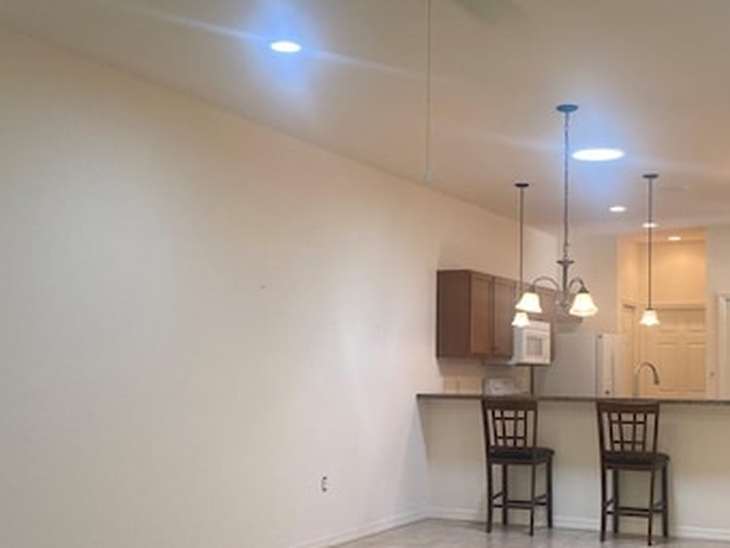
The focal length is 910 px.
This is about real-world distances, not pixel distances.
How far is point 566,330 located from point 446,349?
9.64 feet

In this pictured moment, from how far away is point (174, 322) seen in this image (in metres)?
5.03

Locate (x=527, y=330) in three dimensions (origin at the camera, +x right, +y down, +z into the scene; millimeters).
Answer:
(1567, 546, 8638)

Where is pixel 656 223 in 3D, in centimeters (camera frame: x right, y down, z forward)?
(293, -51, 902)

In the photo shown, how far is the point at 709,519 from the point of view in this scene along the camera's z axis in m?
6.25

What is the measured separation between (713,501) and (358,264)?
3.08m

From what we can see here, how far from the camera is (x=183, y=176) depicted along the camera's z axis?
516 centimetres

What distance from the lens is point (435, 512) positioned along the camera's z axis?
731 cm

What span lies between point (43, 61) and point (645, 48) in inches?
109

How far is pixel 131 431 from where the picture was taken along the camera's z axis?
473 cm

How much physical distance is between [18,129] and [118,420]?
4.79ft

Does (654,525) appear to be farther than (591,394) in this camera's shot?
No

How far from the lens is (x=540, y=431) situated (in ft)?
23.0

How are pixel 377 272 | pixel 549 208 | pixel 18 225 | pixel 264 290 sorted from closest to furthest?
pixel 18 225 → pixel 264 290 → pixel 377 272 → pixel 549 208

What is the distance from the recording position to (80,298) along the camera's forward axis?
4517mm

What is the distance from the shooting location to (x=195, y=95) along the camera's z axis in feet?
17.0

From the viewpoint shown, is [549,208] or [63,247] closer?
[63,247]

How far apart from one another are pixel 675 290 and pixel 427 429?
4.87 meters

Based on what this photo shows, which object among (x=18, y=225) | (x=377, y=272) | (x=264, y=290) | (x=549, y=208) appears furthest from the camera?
(x=549, y=208)

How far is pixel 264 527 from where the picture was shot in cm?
556

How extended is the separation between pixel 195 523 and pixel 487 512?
8.95 feet

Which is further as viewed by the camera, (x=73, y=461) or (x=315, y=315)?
(x=315, y=315)

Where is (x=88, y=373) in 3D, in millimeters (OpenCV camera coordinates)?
(-1329, 490, 4526)
